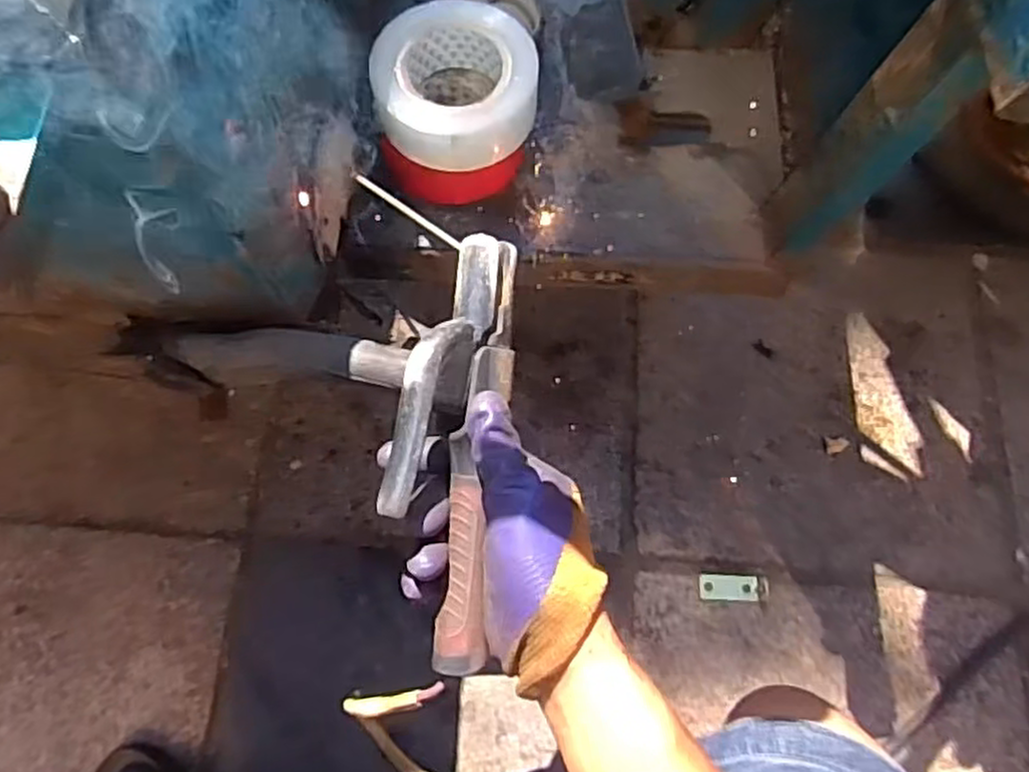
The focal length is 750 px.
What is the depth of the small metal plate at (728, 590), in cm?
79.7
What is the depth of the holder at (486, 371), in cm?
40.1
